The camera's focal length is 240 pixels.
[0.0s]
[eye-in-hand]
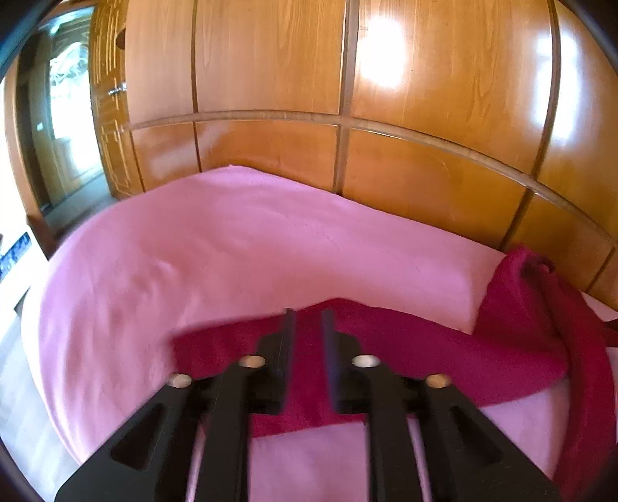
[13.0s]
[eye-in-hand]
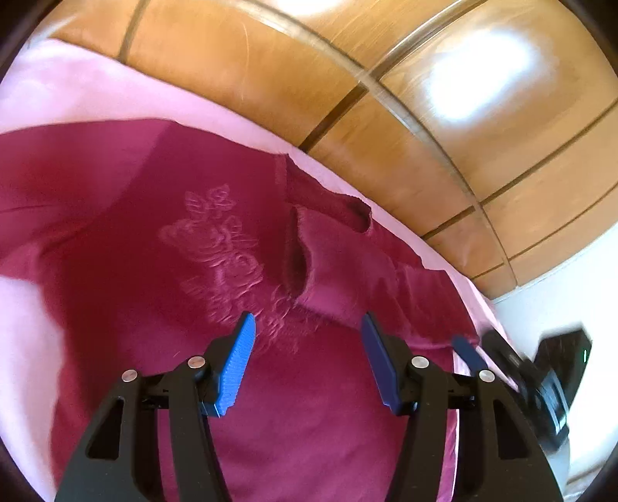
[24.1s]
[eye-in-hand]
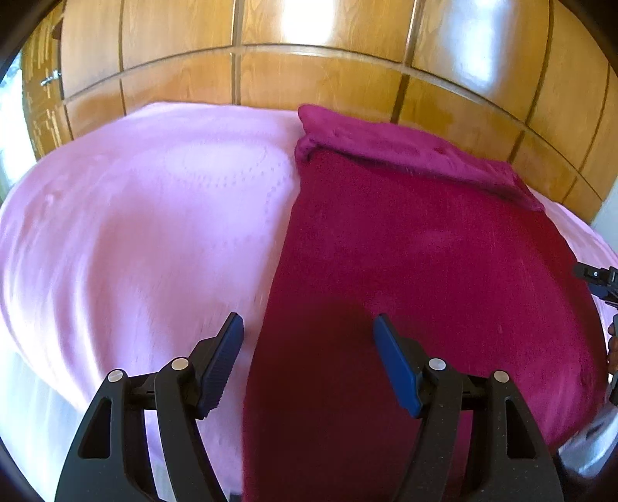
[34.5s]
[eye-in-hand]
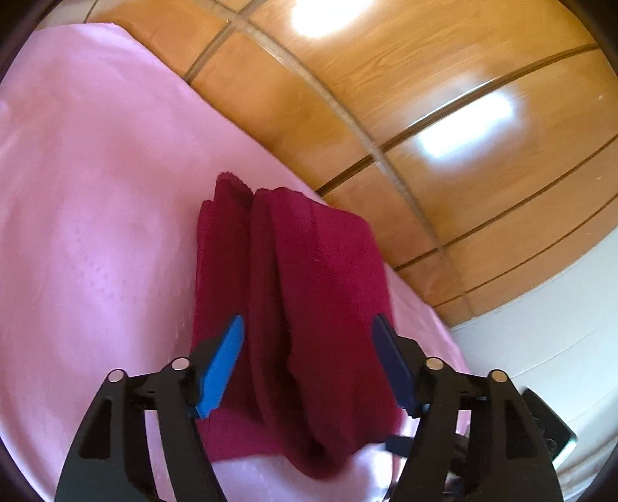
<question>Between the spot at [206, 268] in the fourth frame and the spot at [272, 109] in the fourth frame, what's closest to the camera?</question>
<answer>the spot at [206, 268] in the fourth frame</answer>
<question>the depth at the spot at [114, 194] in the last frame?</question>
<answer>0.137 m</answer>
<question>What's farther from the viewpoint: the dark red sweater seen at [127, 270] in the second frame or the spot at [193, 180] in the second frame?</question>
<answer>the spot at [193, 180] in the second frame</answer>
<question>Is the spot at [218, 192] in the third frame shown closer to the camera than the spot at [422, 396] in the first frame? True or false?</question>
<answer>false</answer>
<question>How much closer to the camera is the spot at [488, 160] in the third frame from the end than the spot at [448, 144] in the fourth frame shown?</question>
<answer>0.067 m</answer>
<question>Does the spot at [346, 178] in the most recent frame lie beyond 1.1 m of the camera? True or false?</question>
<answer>false</answer>
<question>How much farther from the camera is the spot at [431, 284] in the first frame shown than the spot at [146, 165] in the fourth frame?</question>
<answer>0.112 m</answer>
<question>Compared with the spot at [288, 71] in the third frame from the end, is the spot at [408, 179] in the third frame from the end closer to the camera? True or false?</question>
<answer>false</answer>
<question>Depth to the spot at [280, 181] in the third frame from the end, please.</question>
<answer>0.235 m</answer>
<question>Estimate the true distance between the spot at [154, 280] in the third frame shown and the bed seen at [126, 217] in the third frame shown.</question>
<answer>0.088 m</answer>
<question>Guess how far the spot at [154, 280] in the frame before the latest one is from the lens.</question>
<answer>0.131 m</answer>
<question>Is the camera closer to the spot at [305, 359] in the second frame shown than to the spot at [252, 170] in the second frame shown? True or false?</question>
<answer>true</answer>
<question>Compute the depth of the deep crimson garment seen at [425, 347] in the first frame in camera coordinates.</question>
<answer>0.190 m</answer>
